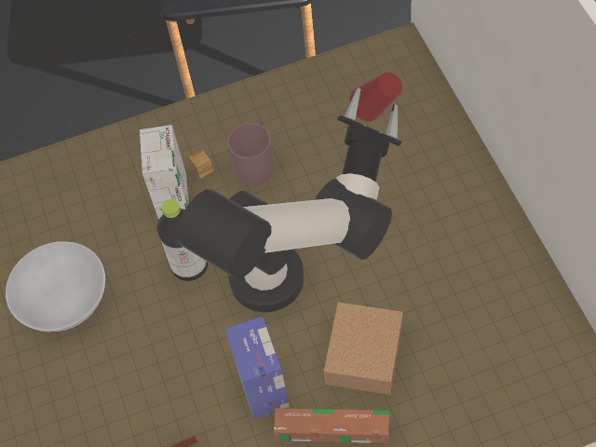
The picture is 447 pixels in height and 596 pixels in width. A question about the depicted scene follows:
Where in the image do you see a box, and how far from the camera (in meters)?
(258, 367), 1.695 meters

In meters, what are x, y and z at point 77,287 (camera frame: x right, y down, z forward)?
(-0.410, 0.119, 1.981)

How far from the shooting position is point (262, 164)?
202.6 centimetres

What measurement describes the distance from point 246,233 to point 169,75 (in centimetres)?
187.0

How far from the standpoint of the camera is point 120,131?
7.114 ft

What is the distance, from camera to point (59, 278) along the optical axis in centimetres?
199.2

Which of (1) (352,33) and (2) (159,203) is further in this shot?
(1) (352,33)

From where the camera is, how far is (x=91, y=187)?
210.1cm

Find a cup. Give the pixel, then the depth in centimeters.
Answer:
(377, 96), 194.6 centimeters

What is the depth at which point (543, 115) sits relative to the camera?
1748 mm

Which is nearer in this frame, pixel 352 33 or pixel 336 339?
pixel 336 339

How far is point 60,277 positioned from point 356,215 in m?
0.580

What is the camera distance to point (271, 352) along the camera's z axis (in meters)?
1.707

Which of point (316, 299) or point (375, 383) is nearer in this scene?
point (375, 383)

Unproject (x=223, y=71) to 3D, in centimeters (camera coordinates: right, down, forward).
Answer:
(-23.7, -48.8, 341.2)

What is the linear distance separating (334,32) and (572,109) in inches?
75.27

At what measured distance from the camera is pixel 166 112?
218.6 centimetres

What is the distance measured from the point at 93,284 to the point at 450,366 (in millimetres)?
668

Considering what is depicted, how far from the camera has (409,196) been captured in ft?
6.680
